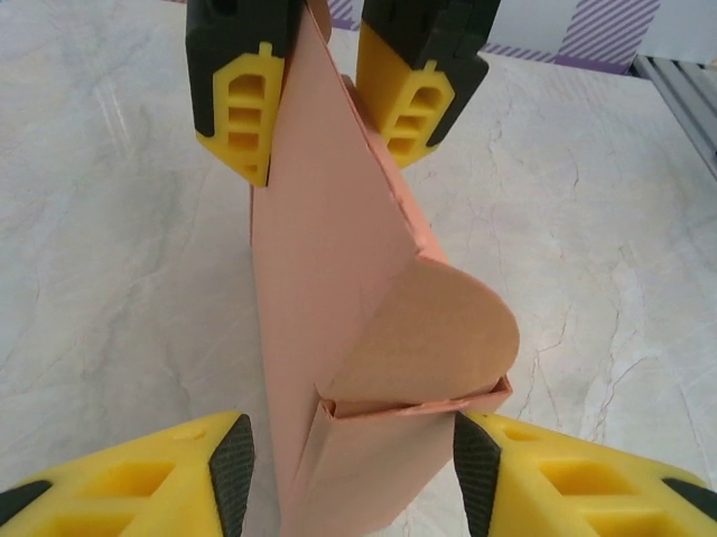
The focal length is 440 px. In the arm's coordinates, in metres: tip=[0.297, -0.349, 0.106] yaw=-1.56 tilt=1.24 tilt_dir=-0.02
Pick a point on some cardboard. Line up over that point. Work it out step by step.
Cardboard: pixel (384, 340)
Going straight down, the gripper lands at: (356, 436)
Offset right in the image: about 0.002 m
Offset up in the image: about 0.001 m
Image right, in the arm's axes = (cos(yaw), sin(yaw)) = (cos(-1.56), sin(-1.56)) = (0.011, -1.000)
Image up, in the arm's axes = (-sin(yaw), cos(yaw)) = (1.000, 0.011)
Move = offset right * image right + offset up * image up = 0.002 * (0.011, -1.000) + 0.001 * (1.000, 0.011) = (0.001, -0.002) m
Goal = tip + move = (0.297, -0.349) + (0.001, -0.002) = (0.298, -0.351) m
Distance to move = sqrt(0.001^2 + (-0.002)^2) = 0.002 m
Lined up already (within 0.02 m)? 0.002 < 0.02, so yes
